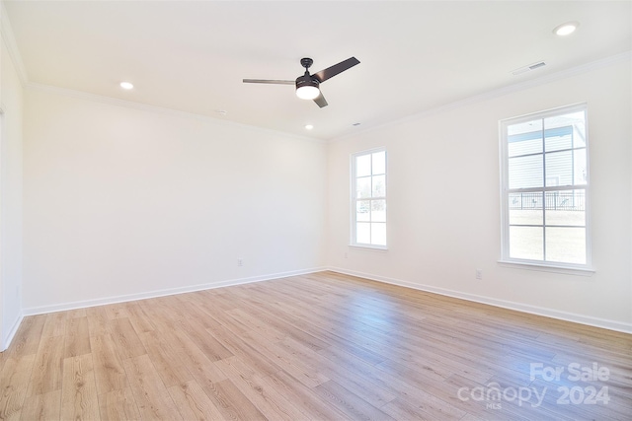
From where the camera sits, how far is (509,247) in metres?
3.81

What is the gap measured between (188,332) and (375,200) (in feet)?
12.4

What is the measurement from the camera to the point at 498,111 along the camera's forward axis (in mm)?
3855

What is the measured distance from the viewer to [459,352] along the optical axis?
8.31ft

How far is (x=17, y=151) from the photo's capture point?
10.5ft

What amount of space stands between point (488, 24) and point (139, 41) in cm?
305

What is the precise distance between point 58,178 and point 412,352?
4.49m

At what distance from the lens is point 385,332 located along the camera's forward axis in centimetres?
298

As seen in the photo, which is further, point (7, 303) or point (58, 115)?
point (58, 115)

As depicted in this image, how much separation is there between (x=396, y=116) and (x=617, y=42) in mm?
2577

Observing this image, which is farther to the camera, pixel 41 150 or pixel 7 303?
pixel 41 150

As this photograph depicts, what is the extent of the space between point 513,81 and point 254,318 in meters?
4.15

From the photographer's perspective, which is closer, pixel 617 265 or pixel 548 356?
pixel 548 356

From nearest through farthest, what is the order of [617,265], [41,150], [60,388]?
1. [60,388]
2. [617,265]
3. [41,150]

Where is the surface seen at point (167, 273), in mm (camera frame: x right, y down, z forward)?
(-2213, 941, 4438)

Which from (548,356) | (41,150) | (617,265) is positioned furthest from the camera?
(41,150)

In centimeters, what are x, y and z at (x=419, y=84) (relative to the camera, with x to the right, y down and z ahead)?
(126, -154, 363)

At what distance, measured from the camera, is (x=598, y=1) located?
89.0 inches

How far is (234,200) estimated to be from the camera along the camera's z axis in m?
5.13

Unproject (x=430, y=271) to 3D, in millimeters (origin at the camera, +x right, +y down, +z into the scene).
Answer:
(1743, 936, 4555)

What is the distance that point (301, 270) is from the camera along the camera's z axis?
19.5 feet

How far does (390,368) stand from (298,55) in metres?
2.91

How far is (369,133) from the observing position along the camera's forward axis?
18.1 feet
